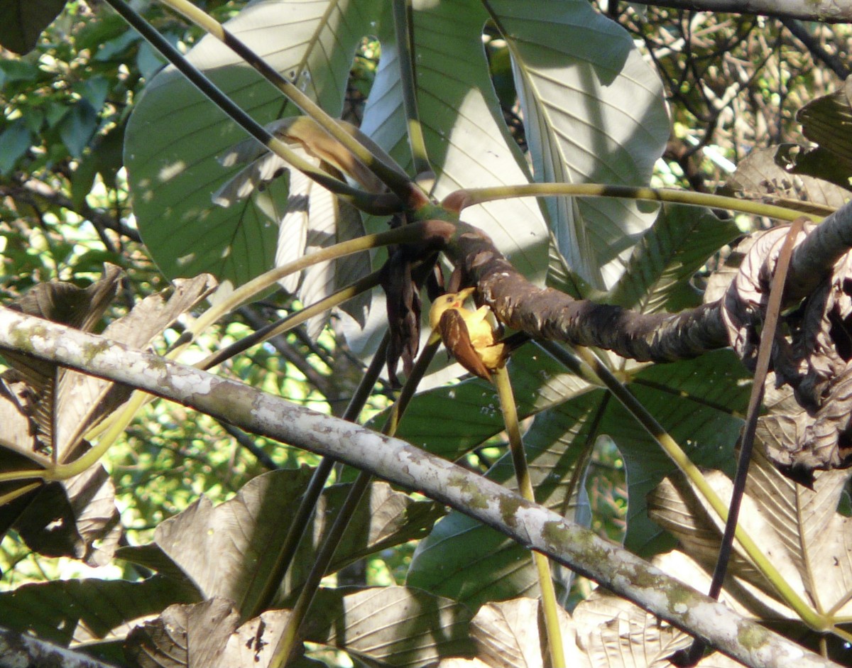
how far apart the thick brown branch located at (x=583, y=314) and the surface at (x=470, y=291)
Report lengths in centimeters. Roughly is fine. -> 24 centimeters
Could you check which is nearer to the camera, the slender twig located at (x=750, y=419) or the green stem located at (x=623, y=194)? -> the slender twig
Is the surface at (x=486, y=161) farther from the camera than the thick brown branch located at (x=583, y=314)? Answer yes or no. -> yes
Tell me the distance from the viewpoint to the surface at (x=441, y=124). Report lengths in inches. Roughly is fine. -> 101 inches
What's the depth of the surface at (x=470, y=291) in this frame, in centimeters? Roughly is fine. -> 176 centimeters
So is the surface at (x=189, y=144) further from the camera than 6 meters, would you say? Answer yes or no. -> no
